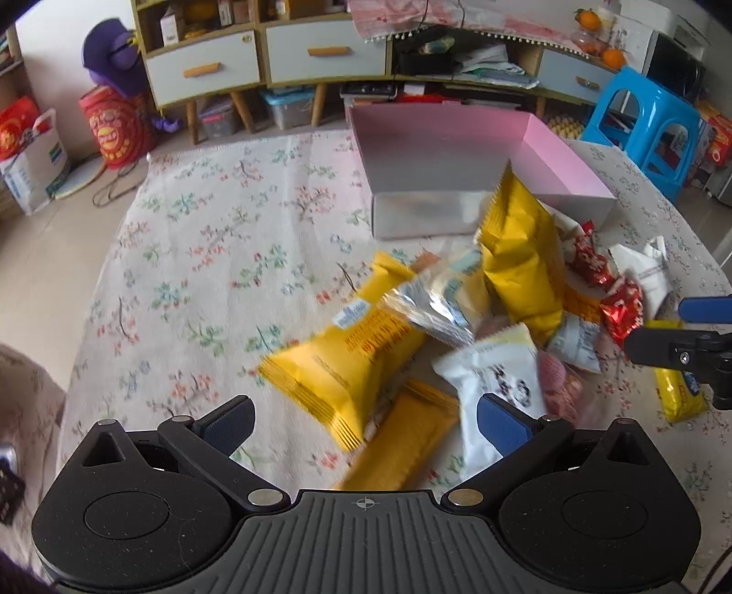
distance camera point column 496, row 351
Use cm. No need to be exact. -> Roughly 19 cm from the viewpoint.
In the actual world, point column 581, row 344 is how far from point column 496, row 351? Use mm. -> Roughly 78 mm in a straight line.
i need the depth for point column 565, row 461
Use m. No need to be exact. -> Roughly 0.08 m.
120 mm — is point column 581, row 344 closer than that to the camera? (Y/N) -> N
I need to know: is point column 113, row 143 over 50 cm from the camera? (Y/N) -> Y
